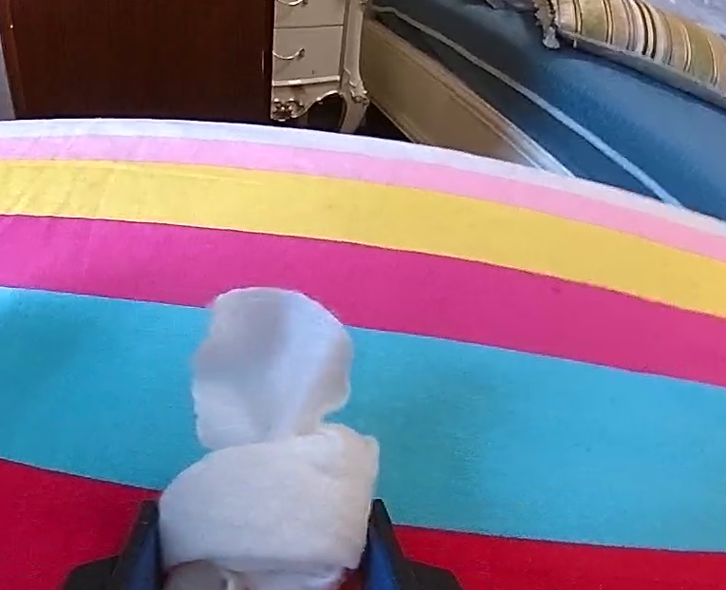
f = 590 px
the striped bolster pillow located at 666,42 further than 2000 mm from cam no
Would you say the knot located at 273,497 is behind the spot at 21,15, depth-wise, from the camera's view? no
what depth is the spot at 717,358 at 200 mm
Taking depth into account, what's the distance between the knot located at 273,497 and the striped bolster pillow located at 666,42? 1203 mm
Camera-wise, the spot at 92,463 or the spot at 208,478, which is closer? the spot at 208,478
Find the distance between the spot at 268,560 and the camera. 93 mm
